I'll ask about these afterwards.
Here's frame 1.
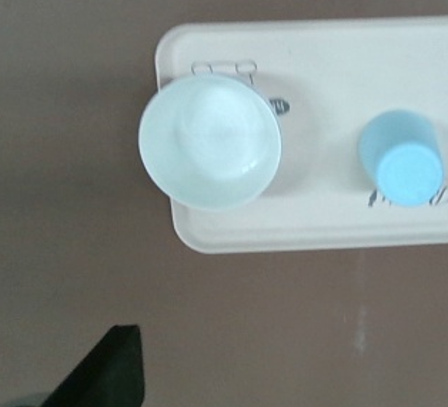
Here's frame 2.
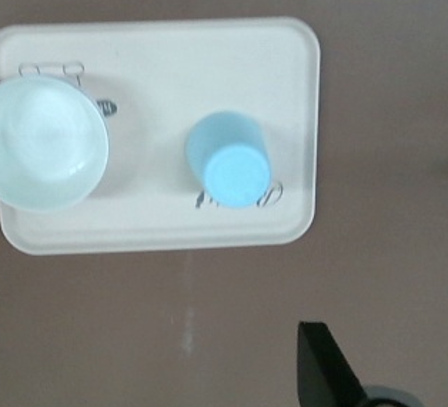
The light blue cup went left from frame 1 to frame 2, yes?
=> yes
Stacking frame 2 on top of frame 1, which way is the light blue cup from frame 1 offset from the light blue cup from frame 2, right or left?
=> right
